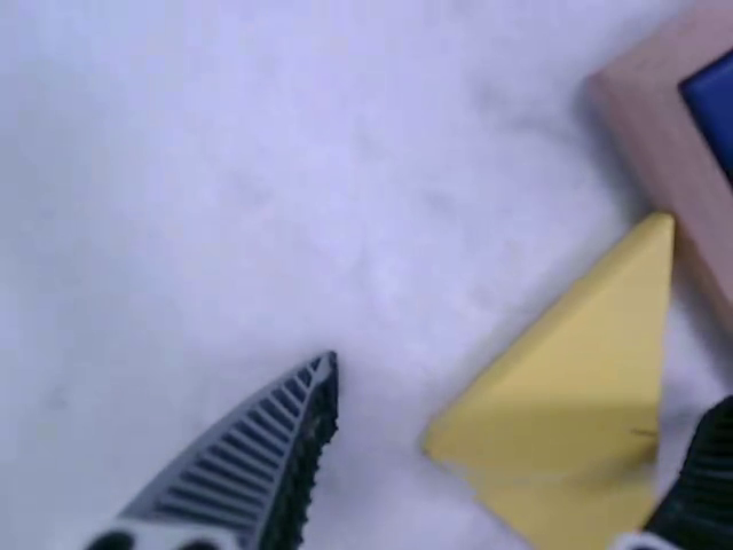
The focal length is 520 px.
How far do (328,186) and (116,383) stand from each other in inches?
2.83

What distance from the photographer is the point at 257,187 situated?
0.114 m

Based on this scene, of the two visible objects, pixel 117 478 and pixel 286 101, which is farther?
pixel 117 478

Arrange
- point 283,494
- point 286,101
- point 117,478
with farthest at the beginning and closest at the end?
1. point 117,478
2. point 286,101
3. point 283,494

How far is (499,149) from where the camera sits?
0.108 metres

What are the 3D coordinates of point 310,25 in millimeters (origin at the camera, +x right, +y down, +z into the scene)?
(-11, -50, 104)

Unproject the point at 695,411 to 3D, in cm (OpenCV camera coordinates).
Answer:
(7.4, 3.1, 11.6)

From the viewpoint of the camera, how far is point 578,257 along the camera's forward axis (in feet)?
0.365

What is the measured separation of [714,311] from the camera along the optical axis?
0.109m

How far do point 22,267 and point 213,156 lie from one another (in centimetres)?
5.5

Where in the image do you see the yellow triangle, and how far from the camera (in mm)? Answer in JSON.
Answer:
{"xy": [573, 425], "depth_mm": 115}

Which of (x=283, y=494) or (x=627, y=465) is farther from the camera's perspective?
(x=627, y=465)

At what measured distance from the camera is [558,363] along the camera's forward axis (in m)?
0.111

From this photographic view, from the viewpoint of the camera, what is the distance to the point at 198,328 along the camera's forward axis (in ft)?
0.402

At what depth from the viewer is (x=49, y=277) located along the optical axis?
123mm

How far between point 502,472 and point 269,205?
0.265ft

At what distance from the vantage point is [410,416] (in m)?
0.123

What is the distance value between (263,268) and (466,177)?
0.049 m
